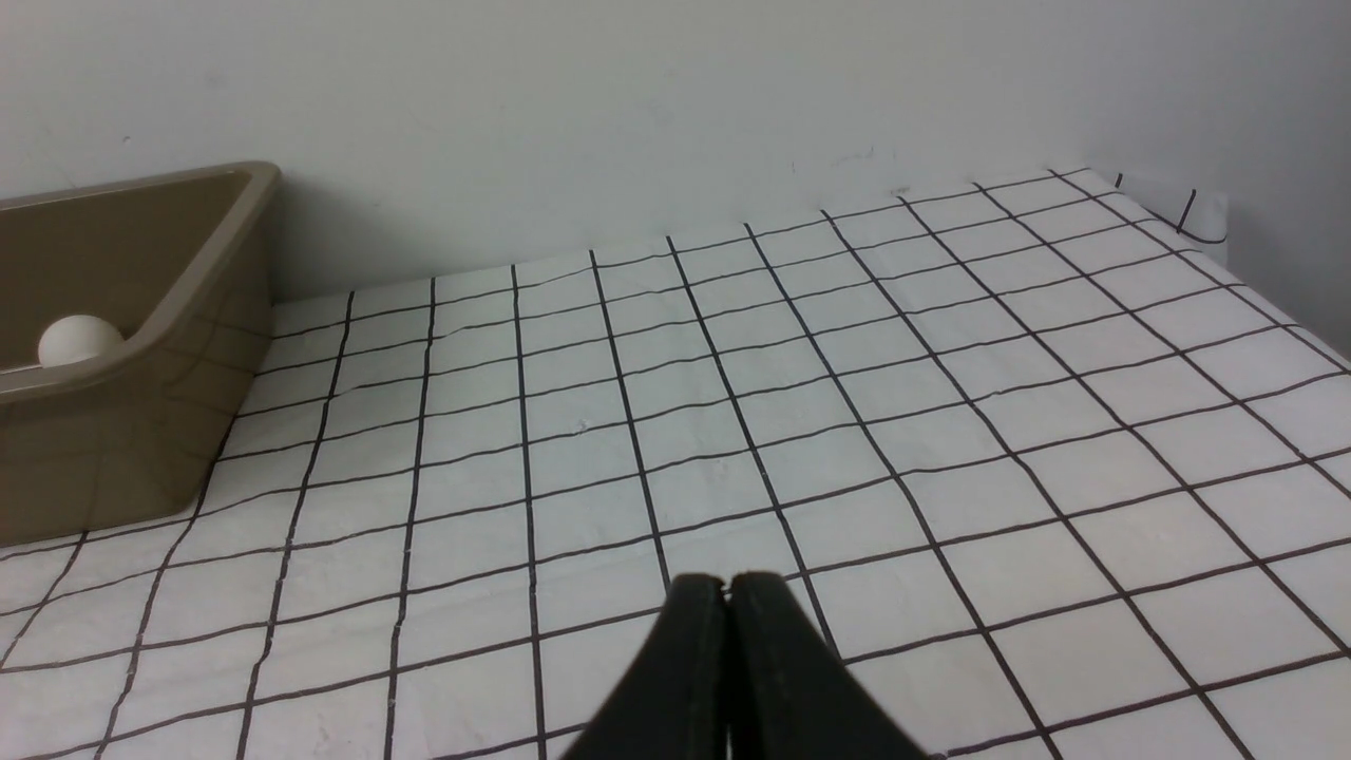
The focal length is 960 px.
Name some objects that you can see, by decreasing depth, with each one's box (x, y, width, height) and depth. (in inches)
1. brown storage bin: [0, 163, 280, 382], 21.4 in
2. white ball: [38, 315, 85, 52], 18.4 in

